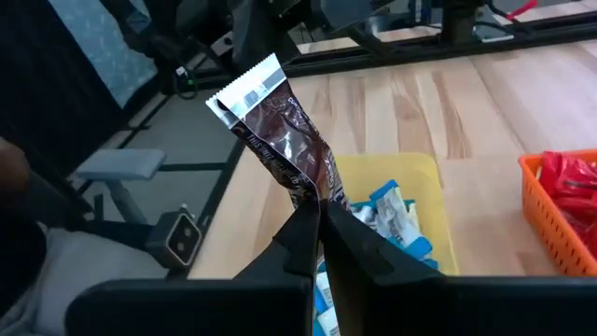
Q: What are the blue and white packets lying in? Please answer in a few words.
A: The yellow bin
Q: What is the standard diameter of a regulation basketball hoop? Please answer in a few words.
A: 18 inches (about 46 cm)
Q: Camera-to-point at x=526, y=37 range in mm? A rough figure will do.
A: I'd estimate 518 millimetres.
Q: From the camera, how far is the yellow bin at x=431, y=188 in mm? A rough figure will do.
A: Depth: 285 millimetres.
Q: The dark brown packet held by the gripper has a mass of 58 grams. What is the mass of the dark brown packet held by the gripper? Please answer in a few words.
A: 58 grams
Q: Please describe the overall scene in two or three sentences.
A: A gripper holds a shiny dark brown packet above a light wooden table. On the table are a yellow bin containing blue and white packets and an orange basket containing red packets. Dark equipment and part of a chair are visible in the background.
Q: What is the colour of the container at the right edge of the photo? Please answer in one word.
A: Orange
